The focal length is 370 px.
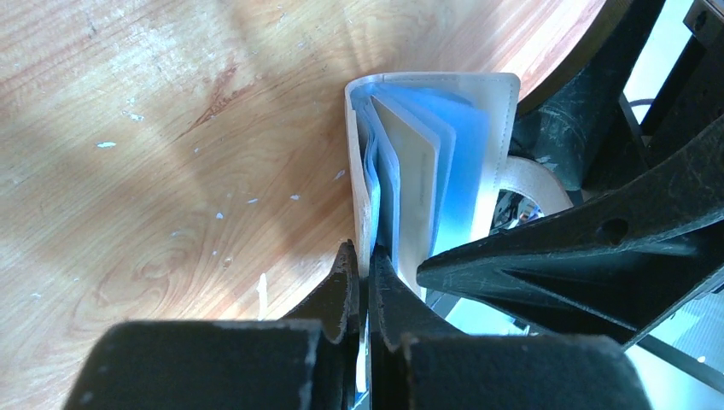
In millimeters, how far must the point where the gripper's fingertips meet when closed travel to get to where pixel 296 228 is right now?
40

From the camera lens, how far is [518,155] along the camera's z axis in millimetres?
178

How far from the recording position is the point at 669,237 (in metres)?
0.092

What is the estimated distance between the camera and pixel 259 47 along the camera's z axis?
0.121 m

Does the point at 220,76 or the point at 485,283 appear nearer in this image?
the point at 220,76

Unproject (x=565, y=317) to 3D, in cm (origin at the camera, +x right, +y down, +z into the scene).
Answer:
(7.7, 4.2, 14.3)

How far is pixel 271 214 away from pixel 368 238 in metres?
0.060

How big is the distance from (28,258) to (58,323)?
0.083 feet

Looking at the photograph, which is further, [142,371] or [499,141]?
[499,141]

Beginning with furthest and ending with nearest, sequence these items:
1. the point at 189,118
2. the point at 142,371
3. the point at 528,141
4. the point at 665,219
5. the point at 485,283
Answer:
the point at 528,141, the point at 485,283, the point at 189,118, the point at 665,219, the point at 142,371

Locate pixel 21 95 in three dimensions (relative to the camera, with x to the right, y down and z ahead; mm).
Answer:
(-81, -26, 85)

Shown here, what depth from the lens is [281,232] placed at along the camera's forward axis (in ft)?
0.543

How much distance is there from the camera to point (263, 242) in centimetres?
16.0

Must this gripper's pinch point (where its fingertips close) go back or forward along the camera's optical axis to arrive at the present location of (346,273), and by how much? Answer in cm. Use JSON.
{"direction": "back", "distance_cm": 4.1}

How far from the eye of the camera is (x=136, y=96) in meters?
0.102

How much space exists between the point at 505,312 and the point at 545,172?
0.072 metres

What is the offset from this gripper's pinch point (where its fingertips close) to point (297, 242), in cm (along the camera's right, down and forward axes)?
(-3.3, -0.2, 2.7)

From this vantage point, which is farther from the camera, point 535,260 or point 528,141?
point 528,141

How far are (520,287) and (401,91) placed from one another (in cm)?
9.0

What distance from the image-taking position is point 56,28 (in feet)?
0.277

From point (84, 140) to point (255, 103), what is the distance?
52 millimetres

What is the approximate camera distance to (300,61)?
13.5 cm

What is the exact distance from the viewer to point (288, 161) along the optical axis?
0.151 metres

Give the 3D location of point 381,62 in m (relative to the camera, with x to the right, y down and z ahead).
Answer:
(0.006, -0.065, 0.165)

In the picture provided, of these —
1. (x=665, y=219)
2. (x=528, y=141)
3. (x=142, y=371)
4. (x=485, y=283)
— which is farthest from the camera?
(x=528, y=141)

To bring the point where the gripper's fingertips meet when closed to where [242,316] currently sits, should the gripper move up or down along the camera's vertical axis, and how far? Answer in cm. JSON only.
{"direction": "down", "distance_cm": 3.3}

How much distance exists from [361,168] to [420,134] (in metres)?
0.024
